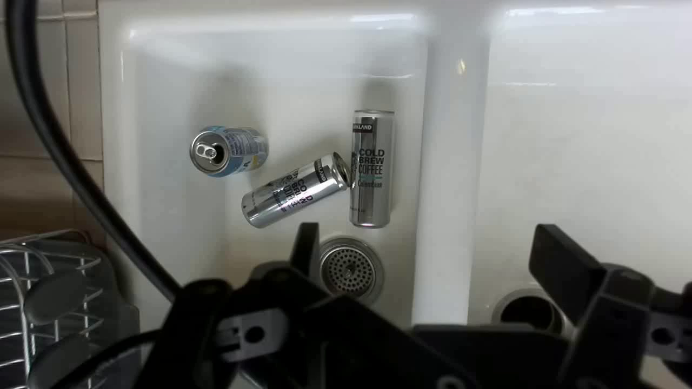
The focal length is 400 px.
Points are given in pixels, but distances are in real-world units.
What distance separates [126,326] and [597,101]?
0.63 meters

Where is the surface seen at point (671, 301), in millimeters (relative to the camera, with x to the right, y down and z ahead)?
(91, 30, 113)

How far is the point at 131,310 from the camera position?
0.40 m

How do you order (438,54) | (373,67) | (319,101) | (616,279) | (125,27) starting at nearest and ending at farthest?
1. (616,279)
2. (438,54)
3. (125,27)
4. (373,67)
5. (319,101)

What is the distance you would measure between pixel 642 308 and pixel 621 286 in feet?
0.06

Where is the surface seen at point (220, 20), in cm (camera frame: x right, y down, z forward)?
(-12.0, -16.5, 37.3)

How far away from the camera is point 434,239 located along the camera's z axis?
14.11 inches

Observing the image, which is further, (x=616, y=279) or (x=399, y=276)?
(x=399, y=276)

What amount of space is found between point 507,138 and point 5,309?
615mm

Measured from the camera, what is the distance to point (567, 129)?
0.56 m

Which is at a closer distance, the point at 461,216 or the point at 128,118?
the point at 461,216

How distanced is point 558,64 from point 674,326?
479 millimetres

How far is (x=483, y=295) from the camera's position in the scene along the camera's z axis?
61.6 cm

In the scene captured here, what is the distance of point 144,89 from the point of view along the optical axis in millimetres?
406

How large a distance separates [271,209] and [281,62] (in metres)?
0.19

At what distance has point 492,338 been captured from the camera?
0.307 ft

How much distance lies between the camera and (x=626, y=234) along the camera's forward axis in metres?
0.56

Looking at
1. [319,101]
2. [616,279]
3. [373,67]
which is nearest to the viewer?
[616,279]

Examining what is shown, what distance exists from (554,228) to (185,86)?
441 millimetres

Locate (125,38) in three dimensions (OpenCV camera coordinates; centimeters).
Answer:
(-21.7, -15.3, 38.6)

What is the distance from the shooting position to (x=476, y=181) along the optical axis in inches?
13.95

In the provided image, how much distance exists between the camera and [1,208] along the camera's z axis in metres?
0.43

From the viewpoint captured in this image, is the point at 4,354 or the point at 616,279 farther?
the point at 4,354
